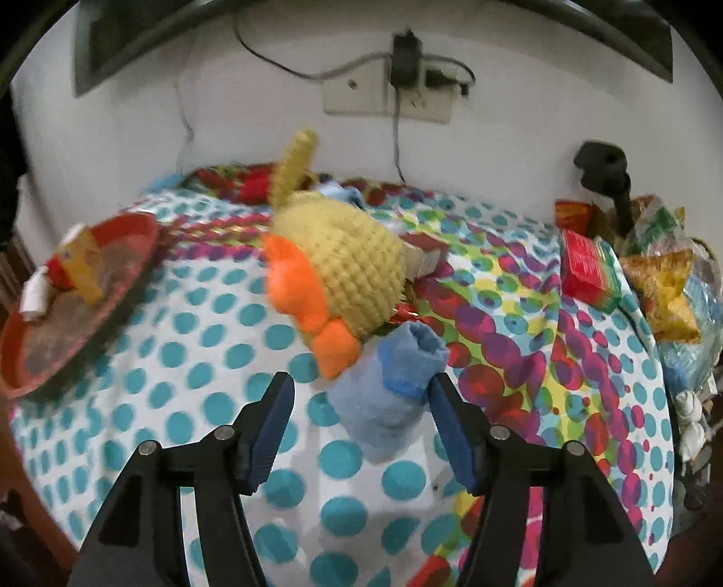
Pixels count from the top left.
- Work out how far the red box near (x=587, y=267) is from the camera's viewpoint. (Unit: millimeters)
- 227 millimetres.
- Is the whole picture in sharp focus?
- No, parts are blurry
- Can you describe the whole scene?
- A table with a colourful dotted covering stands against a pale wall with power outlets and cables. A yellow and orange knitted toy and a bluish-grey cloth item are in the middle, near the black fingers of a gripper. A reddish tray holding small items is on the left, and boxes and plastic packaging are on the right.
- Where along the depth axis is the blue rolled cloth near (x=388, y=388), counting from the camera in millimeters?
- 118 millimetres.
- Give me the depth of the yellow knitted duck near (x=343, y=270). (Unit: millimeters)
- 136 millimetres.
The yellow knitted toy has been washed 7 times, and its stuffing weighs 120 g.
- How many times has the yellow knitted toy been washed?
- The yellow knitted toy has been washed 7 times.
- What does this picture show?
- A black two-fingered gripper is at a bluish-grey cloth item on a table, with a yellow and orange knitted toy just behind it.
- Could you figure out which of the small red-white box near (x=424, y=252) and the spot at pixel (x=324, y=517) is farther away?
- The small red-white box near (x=424, y=252).
